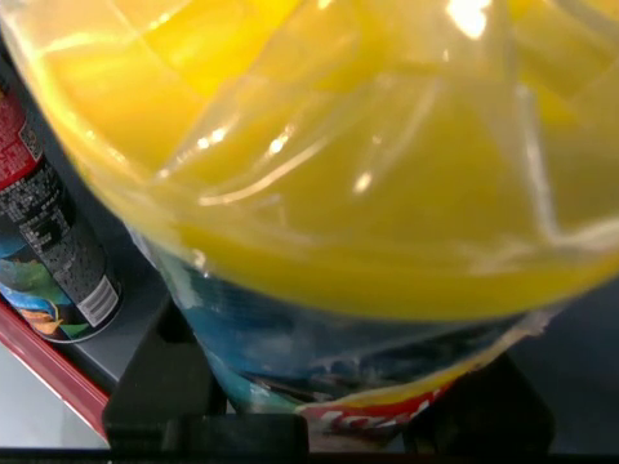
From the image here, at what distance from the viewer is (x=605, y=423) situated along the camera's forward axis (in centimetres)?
25.7

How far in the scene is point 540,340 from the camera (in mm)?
284

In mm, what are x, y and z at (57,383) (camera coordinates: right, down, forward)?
(-162, 98, 256)

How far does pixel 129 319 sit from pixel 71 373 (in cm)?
4.8

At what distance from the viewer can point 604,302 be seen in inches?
12.15

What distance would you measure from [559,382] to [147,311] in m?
0.26

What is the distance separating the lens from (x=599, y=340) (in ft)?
0.95

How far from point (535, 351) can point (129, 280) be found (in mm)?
268

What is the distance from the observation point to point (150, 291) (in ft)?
0.90

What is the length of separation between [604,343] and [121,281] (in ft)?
1.04

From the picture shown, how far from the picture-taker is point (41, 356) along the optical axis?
0.853 ft

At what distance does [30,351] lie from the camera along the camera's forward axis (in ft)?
0.86

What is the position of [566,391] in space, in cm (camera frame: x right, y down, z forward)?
(15.2, 9.5, 26.6)

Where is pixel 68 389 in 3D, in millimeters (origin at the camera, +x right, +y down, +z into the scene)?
(-152, 100, 252)

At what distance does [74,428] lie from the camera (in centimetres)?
24.6

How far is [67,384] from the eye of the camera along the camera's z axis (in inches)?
9.93

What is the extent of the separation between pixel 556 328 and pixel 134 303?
277mm
